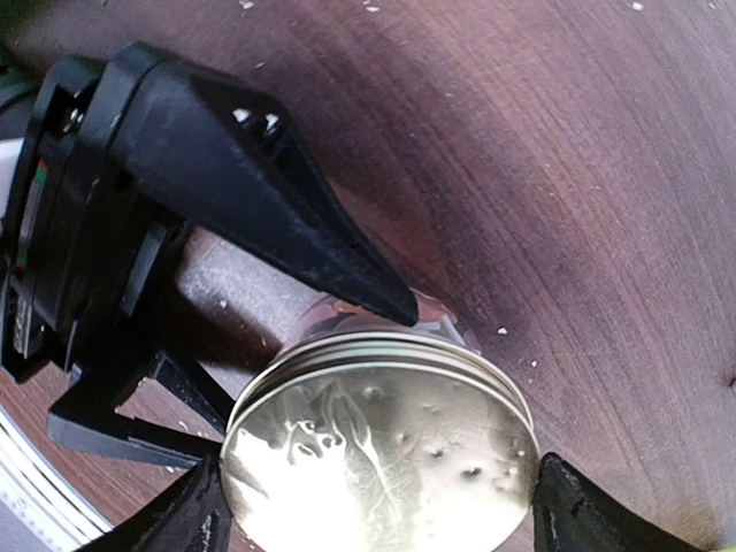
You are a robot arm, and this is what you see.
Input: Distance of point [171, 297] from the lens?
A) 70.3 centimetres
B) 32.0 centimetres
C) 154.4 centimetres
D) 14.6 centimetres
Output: D)
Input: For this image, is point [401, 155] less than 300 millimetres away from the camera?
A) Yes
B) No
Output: A)
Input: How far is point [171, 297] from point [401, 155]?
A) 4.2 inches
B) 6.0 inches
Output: A)
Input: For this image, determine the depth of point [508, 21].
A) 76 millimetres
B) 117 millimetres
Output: B)
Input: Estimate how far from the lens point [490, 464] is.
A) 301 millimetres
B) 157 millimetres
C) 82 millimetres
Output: C)
